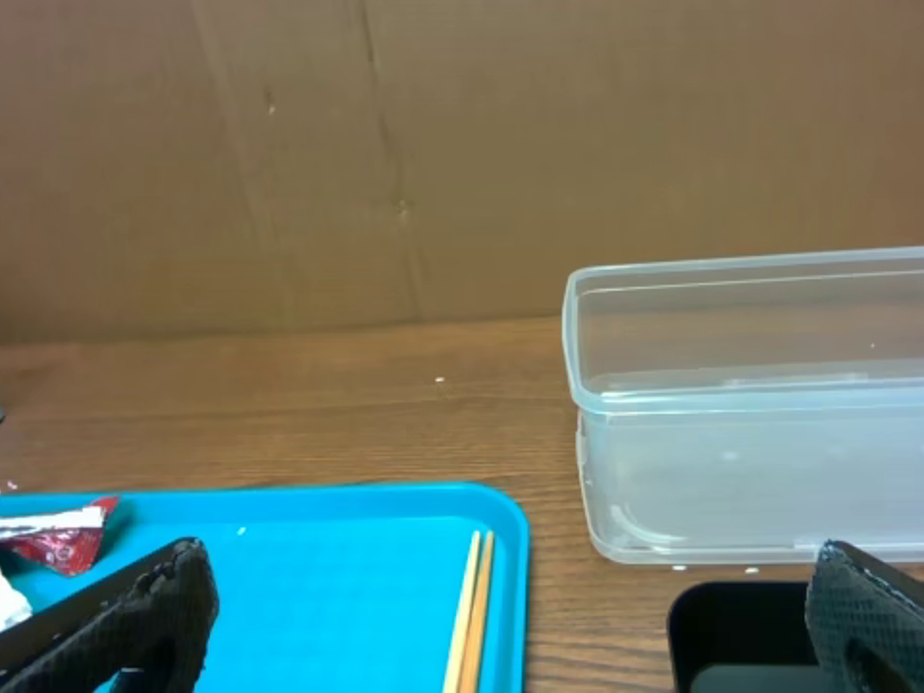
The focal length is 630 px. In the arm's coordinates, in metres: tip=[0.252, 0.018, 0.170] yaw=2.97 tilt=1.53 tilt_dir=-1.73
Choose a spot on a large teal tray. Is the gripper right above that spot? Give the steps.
Large teal tray: pixel (335, 557)
Where the gripper would land: below the picture
Error right in the picture ≈ -0.120 m
Error up in the picture ≈ 0.195 m
Picture right, in the arm's axes = (cos(yaw), sin(yaw)) = (cos(2.97), sin(2.97)) = (-0.985, 0.171)
Picture up, in the arm's axes = (-sin(yaw), cos(yaw)) = (-0.171, -0.985)
Move = error right × picture right + error up × picture up = -0.120 × (-0.985, 0.171) + 0.195 × (-0.171, -0.985) = (0.085, -0.213) m
New position = tip + move = (0.252, 0.018) + (0.085, -0.213) = (0.337, -0.195) m
Length of the move = √(0.085² + (-0.213)²) = 0.229 m
Lined up (within 0.02 m)? 0.229 ≥ 0.02, so no
